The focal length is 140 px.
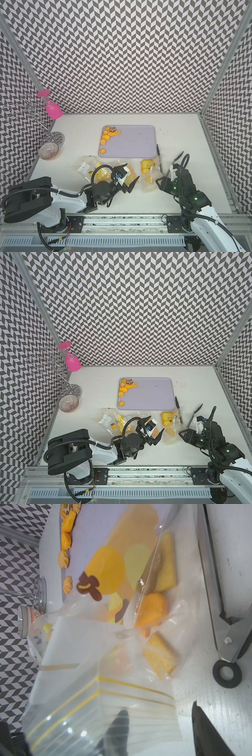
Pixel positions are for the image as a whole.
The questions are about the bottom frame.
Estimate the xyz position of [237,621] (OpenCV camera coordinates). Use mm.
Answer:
(89, -7, 100)

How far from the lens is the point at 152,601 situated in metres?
0.158

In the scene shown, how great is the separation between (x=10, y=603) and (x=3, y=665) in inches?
10.22

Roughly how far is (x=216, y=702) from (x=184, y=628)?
0.068 m

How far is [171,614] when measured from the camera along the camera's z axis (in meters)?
0.148

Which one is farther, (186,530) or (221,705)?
(186,530)

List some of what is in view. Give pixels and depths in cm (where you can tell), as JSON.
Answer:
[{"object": "clear resealable bag", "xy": [103, 700]}, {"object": "square cracker", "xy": [160, 654], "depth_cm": 15.2}]

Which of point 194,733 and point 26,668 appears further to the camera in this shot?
point 26,668

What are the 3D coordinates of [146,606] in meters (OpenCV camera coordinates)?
(0.025, -0.025, 0.161)

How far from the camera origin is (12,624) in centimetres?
73.5

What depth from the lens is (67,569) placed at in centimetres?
39.4

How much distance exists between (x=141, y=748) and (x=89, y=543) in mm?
327

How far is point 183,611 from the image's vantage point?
13.8 cm

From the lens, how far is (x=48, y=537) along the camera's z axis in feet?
1.879

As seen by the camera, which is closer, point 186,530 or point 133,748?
point 133,748

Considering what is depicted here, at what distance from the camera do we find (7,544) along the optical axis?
71.9 centimetres

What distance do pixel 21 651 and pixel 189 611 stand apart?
832mm

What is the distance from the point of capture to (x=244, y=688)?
0.319 ft
